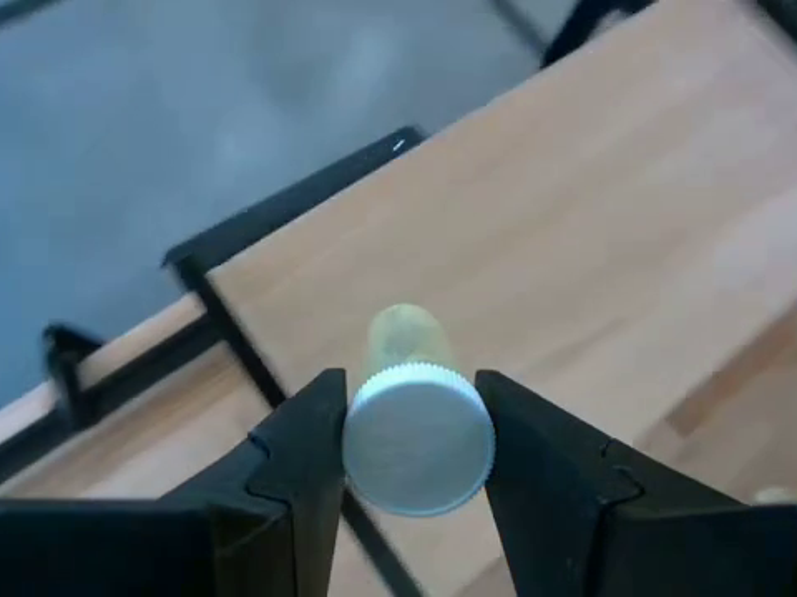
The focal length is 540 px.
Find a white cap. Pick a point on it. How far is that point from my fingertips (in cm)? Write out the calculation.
Where the fingertips would meet: pixel (420, 396), depth ~ 11.0 cm
White cap: pixel (414, 435), depth ~ 9.0 cm
Ahead = object depth - fingertip depth = 9.0 - 11.0 = -2.0 cm
Right of the fingertips ~ -0.3 cm
Down from the fingertips ~ 0.3 cm
Distance = sqrt(ahead**2 + right**2 + down**2) = sqrt((-2.0)**2 + (-0.3)**2 + 0.3**2) = 2.0 cm
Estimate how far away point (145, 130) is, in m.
1.374
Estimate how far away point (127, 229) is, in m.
1.305
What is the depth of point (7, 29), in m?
1.416
